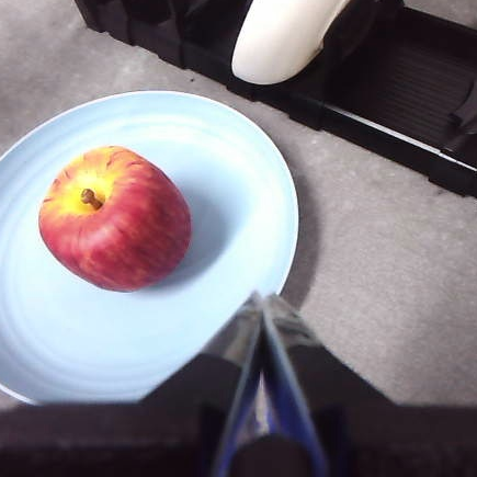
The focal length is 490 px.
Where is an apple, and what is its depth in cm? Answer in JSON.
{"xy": [114, 219], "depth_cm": 22.6}
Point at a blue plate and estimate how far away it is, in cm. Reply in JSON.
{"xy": [50, 337], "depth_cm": 27.1}
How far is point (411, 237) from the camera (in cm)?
28.3
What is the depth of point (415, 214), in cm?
29.0
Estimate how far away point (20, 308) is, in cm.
28.1
